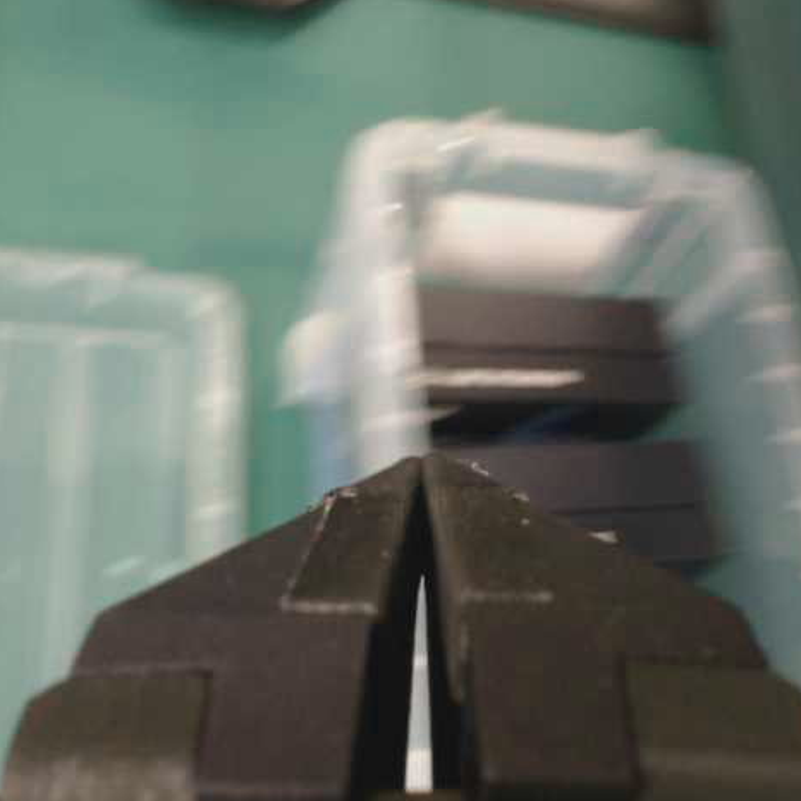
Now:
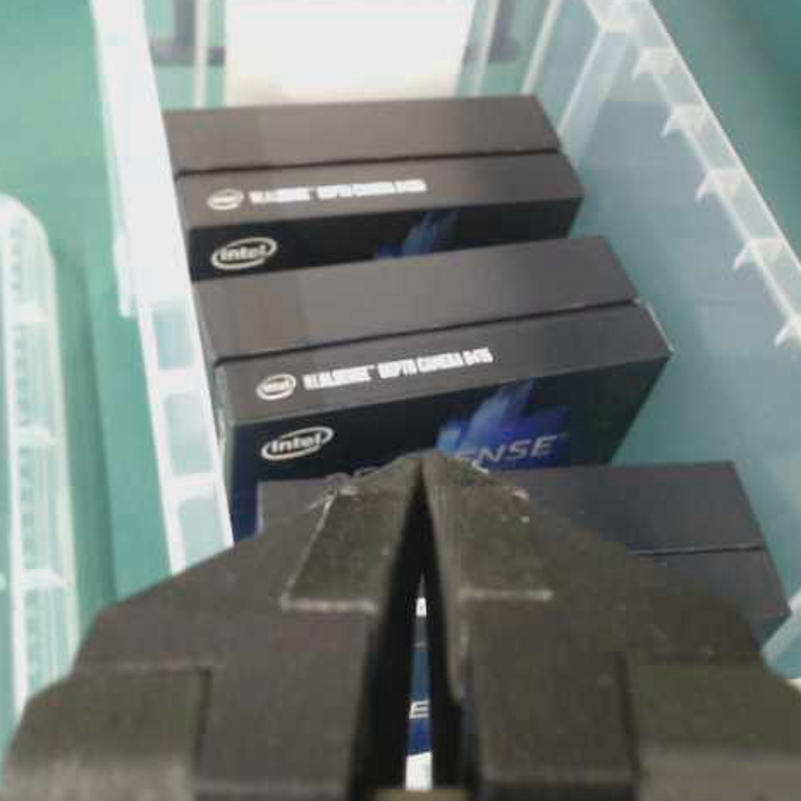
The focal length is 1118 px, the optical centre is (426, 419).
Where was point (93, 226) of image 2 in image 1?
[270, 309]
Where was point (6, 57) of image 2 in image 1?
[204, 132]
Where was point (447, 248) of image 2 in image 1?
[573, 422]
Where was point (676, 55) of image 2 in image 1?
[780, 320]
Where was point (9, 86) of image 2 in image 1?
[206, 162]
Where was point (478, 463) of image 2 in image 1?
hidden
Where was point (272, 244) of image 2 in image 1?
[448, 410]
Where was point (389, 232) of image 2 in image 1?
[535, 410]
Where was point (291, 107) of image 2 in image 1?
[473, 291]
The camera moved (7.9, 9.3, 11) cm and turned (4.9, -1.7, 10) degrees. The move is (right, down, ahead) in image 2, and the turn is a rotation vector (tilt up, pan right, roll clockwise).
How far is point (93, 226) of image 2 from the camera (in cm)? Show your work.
In image 1: (270, 309)
Lens distortion: small
Without the rotation = (270, 309) rotated by (-4.9, 1.7, -10) degrees = (296, 430)
Parallax in y = 430 - 226 = 204 px
Pixels from centre = 430 - 419 = 11 px
Depth = (focal length * move down - pixels from centre * move ahead) / parallax = (1118 * 9.3 - 11 * 11) / 204 = (10397.4 - 121) / 204 = 10276.4 / 204 = 50.4 cm
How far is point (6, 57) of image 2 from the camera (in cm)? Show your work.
In image 1: (204, 132)
Lens distortion: small
Without the rotation = (204, 132) rotated by (-4.9, 1.7, -10) degrees = (204, 272)
Parallax in y = 272 - 57 = 215 px
Pixels from centre = 272 - 419 = -147 px
Depth = (focal length * move down - pixels from centre * move ahead) / parallax = (1118 * 9.3 - (-147) * 11) / 215 = (10397.4 - (-1617)) / 215 = 12014.4 / 215 = 55.9 cm
